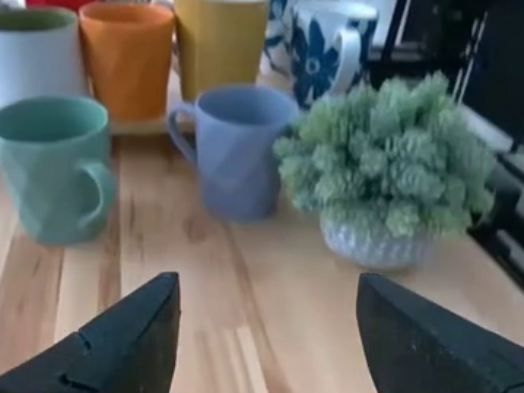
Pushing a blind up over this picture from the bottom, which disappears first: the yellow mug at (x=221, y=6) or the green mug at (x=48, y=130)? the green mug
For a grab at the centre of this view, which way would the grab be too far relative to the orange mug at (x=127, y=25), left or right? right
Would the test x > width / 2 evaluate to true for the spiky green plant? yes
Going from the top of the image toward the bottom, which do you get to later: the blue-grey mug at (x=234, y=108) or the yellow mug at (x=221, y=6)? the blue-grey mug
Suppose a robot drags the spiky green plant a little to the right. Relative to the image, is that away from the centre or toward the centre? away from the centre
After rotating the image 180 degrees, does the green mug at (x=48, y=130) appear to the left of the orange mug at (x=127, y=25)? no
